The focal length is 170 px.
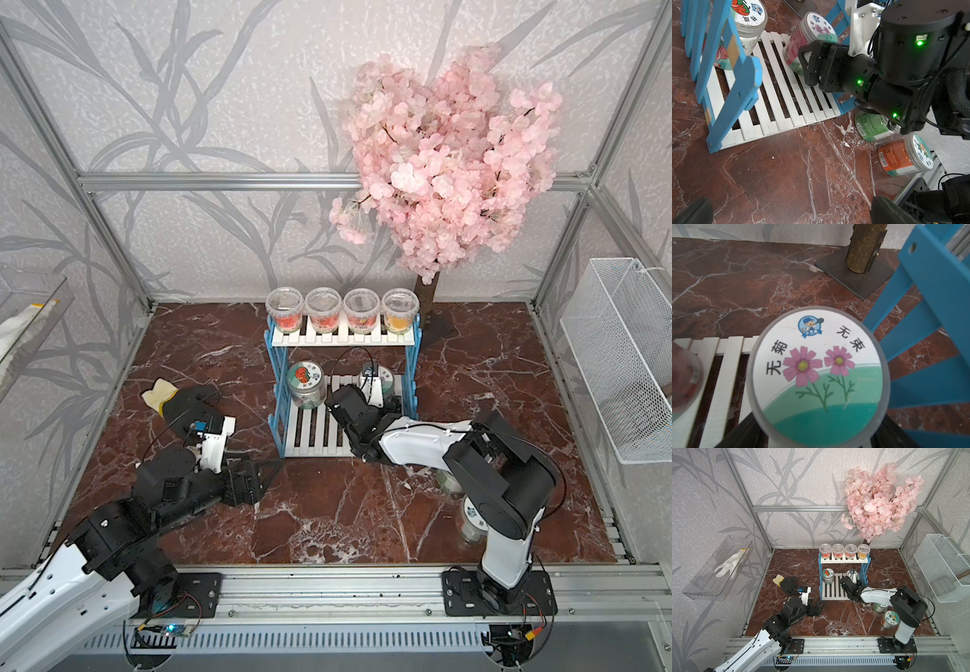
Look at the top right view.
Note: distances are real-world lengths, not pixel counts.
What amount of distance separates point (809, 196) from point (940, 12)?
0.269 metres

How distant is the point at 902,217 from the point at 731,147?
0.219 m

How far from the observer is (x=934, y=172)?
25.47 inches

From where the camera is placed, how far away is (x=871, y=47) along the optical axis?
0.851ft

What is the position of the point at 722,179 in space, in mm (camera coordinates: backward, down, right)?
(-200, 84, -131)

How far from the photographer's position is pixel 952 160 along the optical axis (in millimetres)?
704

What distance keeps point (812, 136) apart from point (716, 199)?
198 millimetres

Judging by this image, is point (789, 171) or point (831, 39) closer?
point (789, 171)

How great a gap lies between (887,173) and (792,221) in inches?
11.68

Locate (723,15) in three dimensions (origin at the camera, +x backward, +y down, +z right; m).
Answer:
(-0.124, -0.074, -0.080)

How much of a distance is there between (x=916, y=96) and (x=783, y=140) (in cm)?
20.0

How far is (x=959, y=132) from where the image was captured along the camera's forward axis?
8.02 inches

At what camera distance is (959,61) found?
7.10 inches

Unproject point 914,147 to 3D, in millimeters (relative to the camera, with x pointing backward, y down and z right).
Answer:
(-413, 74, 200)

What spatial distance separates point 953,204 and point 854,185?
211 mm

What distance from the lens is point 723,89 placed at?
0.789ft

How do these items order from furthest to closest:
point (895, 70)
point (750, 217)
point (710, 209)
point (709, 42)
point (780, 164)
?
point (780, 164) > point (750, 217) > point (895, 70) > point (709, 42) > point (710, 209)

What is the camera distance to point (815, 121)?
0.341 meters

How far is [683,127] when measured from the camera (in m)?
0.191

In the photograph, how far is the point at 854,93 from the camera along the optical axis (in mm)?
261

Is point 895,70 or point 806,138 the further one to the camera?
point 806,138

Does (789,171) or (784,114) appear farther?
(784,114)

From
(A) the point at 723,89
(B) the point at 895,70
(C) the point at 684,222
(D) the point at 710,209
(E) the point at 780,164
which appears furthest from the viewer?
(E) the point at 780,164
